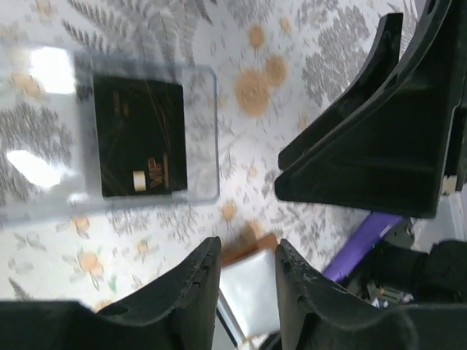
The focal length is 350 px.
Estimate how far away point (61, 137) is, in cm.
24.3
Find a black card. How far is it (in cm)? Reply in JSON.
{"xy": [139, 104], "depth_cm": 25.2}
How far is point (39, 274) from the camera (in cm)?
24.2
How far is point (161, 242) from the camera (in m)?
0.300
